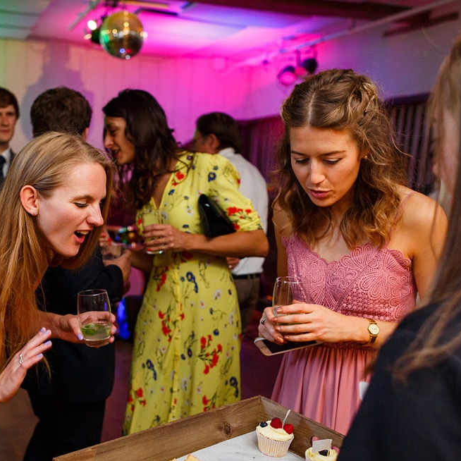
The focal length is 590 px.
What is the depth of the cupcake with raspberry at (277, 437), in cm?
148.4
